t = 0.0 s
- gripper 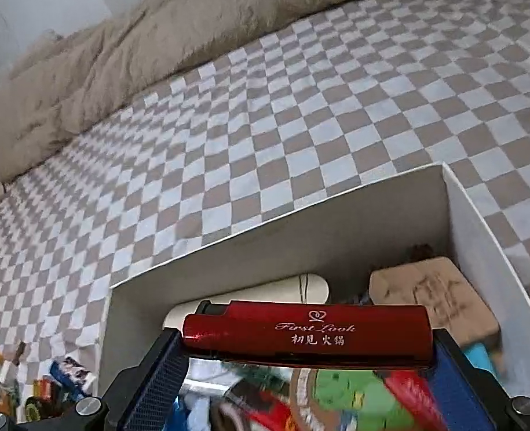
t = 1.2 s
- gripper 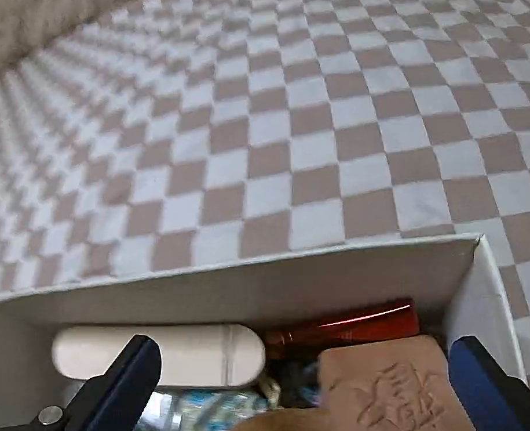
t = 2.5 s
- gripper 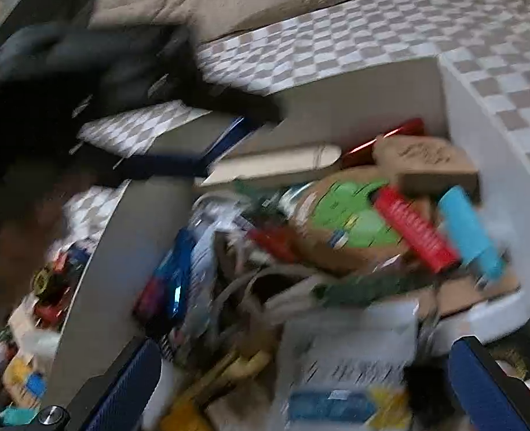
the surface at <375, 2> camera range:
29 inches.
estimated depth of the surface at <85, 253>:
17 inches.
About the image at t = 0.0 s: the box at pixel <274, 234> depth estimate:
9 inches.
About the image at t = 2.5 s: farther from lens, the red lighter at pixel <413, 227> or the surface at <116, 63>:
The red lighter at pixel <413, 227>.
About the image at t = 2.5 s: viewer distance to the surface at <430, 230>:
8 inches.
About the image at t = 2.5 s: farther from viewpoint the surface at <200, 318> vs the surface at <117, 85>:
The surface at <200, 318>.
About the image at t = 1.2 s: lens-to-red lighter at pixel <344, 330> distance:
6 inches.
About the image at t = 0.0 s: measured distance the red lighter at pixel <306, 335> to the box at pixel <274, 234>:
5 inches.
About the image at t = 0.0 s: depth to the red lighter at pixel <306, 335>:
4 inches.
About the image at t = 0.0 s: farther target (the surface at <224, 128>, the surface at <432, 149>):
The surface at <224, 128>.
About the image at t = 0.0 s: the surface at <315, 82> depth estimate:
21 inches.
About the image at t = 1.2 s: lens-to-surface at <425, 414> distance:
5 inches.
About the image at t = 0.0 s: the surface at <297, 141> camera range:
18 inches.
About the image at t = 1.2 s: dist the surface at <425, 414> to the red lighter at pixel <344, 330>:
2 inches.
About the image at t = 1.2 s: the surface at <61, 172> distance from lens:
16 inches.
